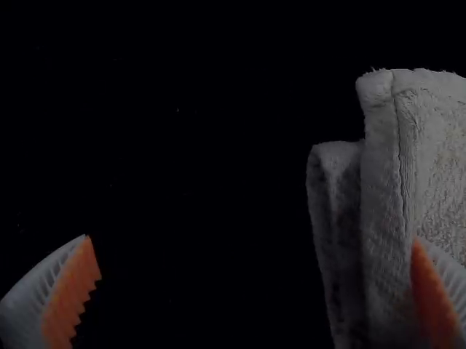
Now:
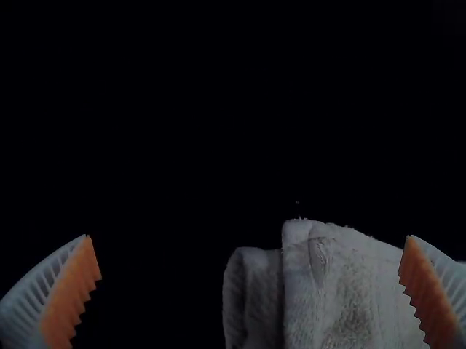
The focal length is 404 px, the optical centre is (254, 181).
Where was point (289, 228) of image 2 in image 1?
[364, 86]
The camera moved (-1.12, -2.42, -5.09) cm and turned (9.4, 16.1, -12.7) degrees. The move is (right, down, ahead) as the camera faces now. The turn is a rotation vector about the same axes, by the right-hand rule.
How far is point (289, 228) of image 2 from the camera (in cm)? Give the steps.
In image 1: (364, 86)
Lens distortion: too large to triangulate
Depth by eye ≈ 16.8 cm
